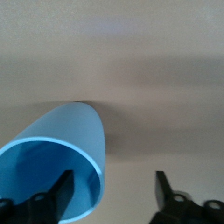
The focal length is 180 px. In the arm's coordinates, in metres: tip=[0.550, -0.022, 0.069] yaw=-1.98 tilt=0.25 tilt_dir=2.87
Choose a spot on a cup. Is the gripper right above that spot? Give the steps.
Cup: at (65, 140)
Going straight down, the gripper lands at: (116, 138)
Gap right in the picture: about -0.030 m
Gap up in the picture: about 0.057 m
Picture right, in the arm's axes = (cos(yaw), sin(yaw)) = (cos(-1.98), sin(-1.98)) = (-0.398, -0.917)
Picture up, in the arm's axes = (-sin(yaw), cos(yaw)) = (0.917, -0.398)
Move = gap right * picture right + gap up * picture up = -0.030 * (-0.398, -0.917) + 0.057 * (0.917, -0.398) = (0.064, 0.005) m
New position = tip + move = (0.550, -0.022) + (0.064, 0.005) = (0.614, -0.017) m
Distance to move = sqrt(0.064^2 + 0.005^2) = 0.064 m
Lined up (within 0.02 m)? 0.064 >= 0.02, so no
